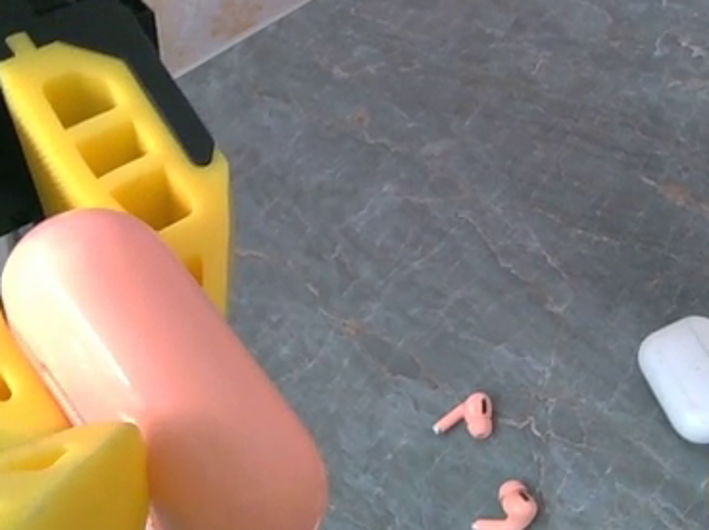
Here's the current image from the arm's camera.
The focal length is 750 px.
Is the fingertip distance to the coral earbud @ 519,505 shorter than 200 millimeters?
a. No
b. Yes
a
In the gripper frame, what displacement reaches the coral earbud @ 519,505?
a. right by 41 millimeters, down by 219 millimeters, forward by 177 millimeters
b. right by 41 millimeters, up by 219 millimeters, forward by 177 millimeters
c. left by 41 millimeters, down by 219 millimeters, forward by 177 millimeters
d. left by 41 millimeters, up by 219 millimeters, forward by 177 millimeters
a
